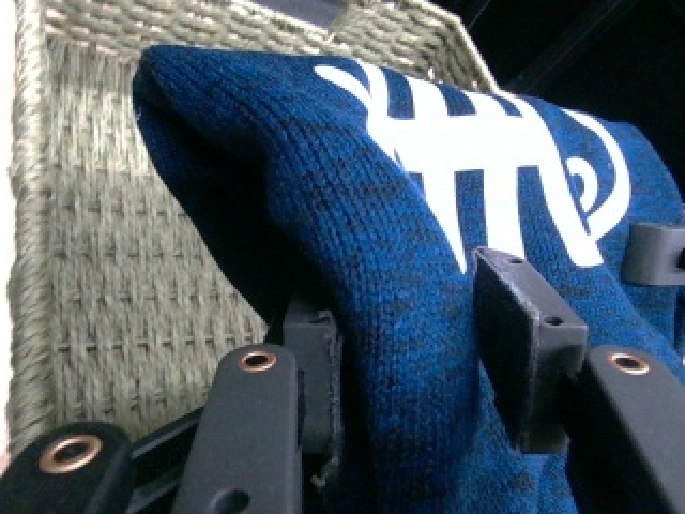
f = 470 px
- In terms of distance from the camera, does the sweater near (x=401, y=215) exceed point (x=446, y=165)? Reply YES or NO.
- NO
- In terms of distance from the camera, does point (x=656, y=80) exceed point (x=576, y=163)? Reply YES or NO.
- YES
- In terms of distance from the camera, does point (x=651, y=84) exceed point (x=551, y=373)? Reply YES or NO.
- YES
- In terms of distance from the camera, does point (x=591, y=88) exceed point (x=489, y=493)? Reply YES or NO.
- YES
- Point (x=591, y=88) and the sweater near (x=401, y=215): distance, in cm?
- approximately 175.3 cm
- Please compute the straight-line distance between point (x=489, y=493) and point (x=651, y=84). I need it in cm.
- approximately 166.6 cm
